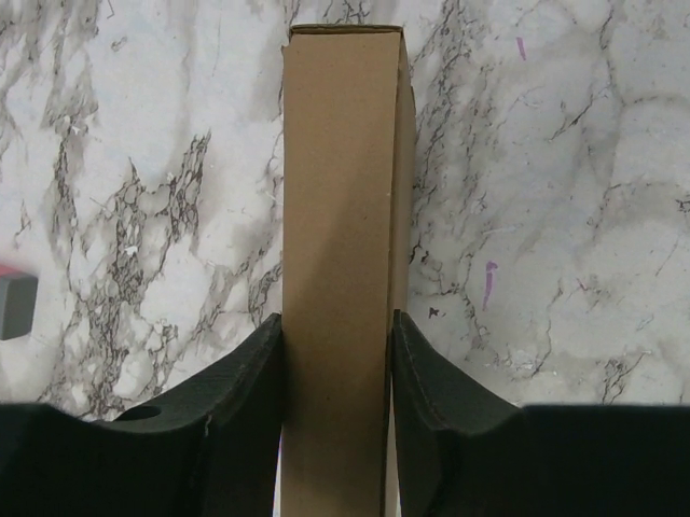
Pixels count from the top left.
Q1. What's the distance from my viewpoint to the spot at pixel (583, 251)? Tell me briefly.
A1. Approximately 23.4cm.

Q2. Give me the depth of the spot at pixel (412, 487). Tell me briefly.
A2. 8.6cm or so.

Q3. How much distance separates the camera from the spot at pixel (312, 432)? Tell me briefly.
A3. 13.1cm from the camera.

